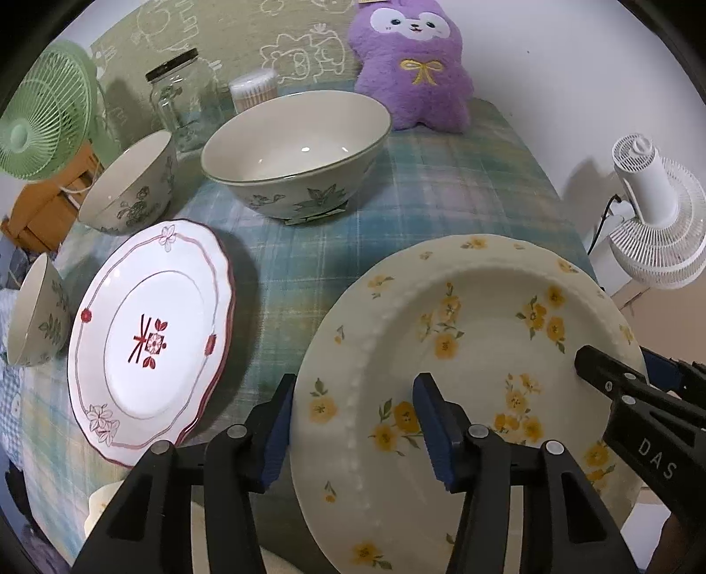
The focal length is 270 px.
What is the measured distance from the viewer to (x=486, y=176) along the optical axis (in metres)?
0.212

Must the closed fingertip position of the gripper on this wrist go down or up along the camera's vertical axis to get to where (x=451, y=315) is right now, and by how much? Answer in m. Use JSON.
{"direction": "up", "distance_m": 0.031}

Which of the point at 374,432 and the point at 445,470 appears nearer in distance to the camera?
the point at 445,470

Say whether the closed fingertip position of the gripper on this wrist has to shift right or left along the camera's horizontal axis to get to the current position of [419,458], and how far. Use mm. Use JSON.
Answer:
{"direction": "right", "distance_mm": 30}

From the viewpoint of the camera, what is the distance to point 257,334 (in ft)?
0.522

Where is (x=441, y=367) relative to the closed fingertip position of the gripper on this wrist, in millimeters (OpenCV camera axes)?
(45, -4, 2)

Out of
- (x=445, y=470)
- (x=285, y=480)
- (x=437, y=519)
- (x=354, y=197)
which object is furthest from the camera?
(x=354, y=197)

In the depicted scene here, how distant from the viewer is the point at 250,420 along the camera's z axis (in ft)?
0.273

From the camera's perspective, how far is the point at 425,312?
0.431 feet

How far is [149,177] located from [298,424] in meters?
0.216

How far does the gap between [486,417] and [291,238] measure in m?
0.171

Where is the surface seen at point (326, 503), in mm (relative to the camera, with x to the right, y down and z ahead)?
(-11, 72, 81)

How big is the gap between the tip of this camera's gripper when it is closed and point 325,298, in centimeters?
5.7

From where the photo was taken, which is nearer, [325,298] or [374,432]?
[374,432]

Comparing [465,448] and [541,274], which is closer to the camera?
[465,448]

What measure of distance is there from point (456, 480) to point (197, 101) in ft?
1.297

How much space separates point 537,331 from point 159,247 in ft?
0.880

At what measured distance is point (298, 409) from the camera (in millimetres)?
101

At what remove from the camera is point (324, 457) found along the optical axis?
9.1 cm

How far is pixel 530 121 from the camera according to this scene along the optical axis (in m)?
0.321

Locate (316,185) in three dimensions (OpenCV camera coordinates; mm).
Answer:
(-20, -62, 128)

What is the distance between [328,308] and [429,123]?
0.238 meters

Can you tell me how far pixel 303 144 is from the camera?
0.182 meters

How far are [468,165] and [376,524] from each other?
27.9 centimetres

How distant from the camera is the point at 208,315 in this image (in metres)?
0.141

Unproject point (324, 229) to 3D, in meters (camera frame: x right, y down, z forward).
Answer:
(-0.023, -0.056, 0.190)

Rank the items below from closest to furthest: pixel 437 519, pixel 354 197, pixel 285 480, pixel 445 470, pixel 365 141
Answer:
1. pixel 445 470
2. pixel 437 519
3. pixel 285 480
4. pixel 365 141
5. pixel 354 197
